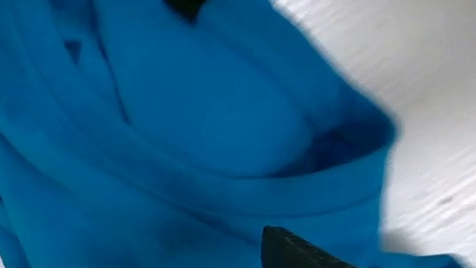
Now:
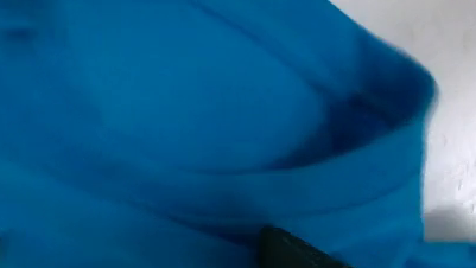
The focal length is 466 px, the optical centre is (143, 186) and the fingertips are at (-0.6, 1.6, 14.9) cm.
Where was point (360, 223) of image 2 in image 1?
[331, 226]
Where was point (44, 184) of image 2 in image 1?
[78, 170]
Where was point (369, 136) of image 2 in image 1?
[345, 160]
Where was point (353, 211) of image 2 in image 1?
[326, 216]
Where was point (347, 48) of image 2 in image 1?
[330, 90]
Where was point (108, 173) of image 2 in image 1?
[132, 167]
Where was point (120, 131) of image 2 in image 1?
[143, 133]
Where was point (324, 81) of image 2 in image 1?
[311, 113]
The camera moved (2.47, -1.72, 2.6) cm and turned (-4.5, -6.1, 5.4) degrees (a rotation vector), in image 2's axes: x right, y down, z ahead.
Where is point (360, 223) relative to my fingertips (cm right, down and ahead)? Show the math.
Same point in image 1: (331, 226)
Lens distortion: small
Corrected for the turn = (331, 226) rotated by (4.5, 6.1, -5.4) degrees = (392, 169)
Parallax in y = 169 - 223 = -54 px
Pixels from centre = 169 - 186 = -17 px
Depth = (focal length * move down - pixels from centre * move ahead) / parallax = (466 * (-1.72) - (-17) * 2.6) / (-54) = (-801.52 - (-44.2)) / (-54) = -757.32 / (-54) = 14.0 cm
Right of the camera = (x - centre x) * depth / focal length = (360 - 143) * 14.0 / 466 = 6.5 cm
Down from the camera = (y - centre y) * depth / focal length = (223 - 186) * 14.0 / 466 = 1.1 cm
Offset = (right, down, depth) - fingertips = (6.5, 1.1, 14.0) - (-0.6, 1.6, 14.9) = (7.1, -0.5, -0.9) cm
Is that point where the fingertips would close? no
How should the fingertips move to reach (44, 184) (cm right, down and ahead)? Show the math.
Same point in image 1: (78, 170)
Lens distortion: small
Corrected for the turn = (78, 170) rotated by (4.5, 6.1, -5.4) degrees = (125, 137)
Parallax in x = 125 - 44 = 81 px
Pixels from centre = 125 - 143 = -18 px
Depth = (focal length * move right - pixels from centre * move ahead) / parallax = (466 * 2.47 - (-18) * 2.6) / 81 = (1151.02 - (-46.8)) / 81 = 1197.82 / 81 = 14.8 cm
Right of the camera = (x - centre x) * depth / focal length = (44 - 143) * 14.8 / 466 = -3.1 cm
Down from the camera = (y - centre y) * depth / focal length = (184 - 186) * 14.8 / 466 = -0.1 cm
Offset = (right, down, depth) - fingertips = (-3.1, -0.1, 14.8) - (-0.6, 1.6, 14.9) = (-2.5, -1.7, -0.1) cm
Is that point where the fingertips would close? maybe
